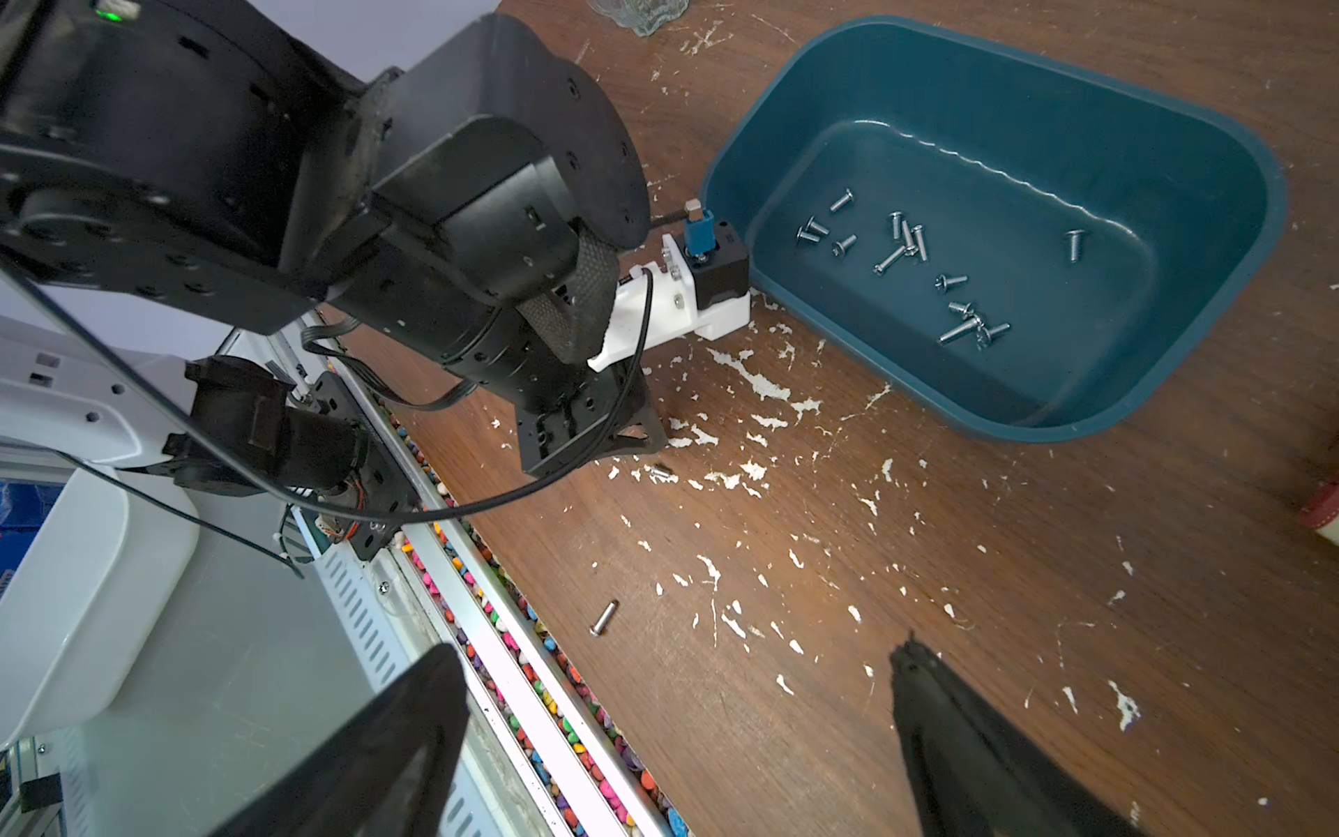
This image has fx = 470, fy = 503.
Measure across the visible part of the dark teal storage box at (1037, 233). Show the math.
True span ≈ 24.6 cm
Opposite edges: (787, 64), (1198, 342)
Span in pixels = √((1198 − 787)² + (342 − 64)²) = 496 px
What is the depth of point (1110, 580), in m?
0.23
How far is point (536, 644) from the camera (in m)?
0.33
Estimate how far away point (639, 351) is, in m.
0.21
